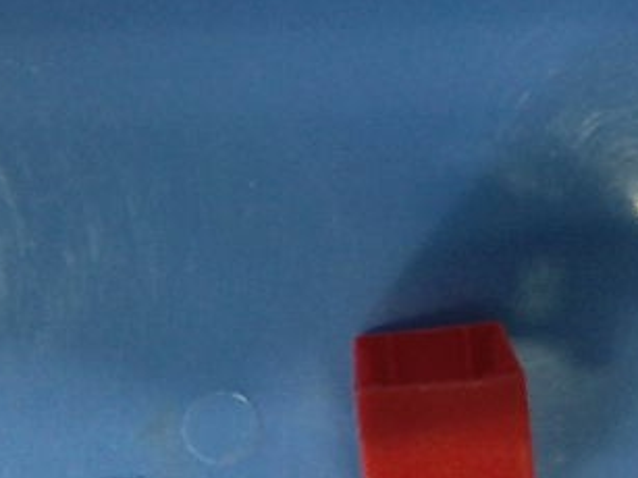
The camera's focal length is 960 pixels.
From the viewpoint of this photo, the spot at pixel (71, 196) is 0.205 meters away.
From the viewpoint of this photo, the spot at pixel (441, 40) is 0.194 meters away.
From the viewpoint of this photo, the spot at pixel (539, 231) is 0.202 meters away.
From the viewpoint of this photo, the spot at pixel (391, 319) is 0.208 meters away.
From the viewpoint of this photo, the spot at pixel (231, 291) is 0.208 meters away.
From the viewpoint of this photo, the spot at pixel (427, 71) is 0.196 meters away.
